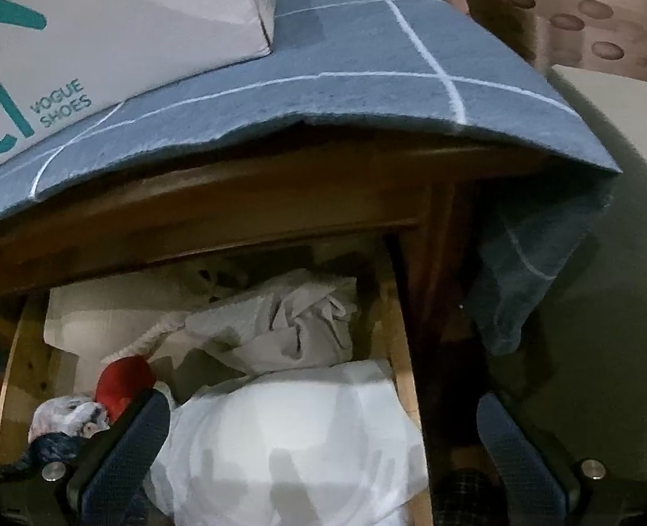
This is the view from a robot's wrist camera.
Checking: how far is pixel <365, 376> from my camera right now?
8.7 inches

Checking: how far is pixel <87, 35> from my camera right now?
4.1 inches

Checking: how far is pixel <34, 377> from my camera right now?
10.8 inches

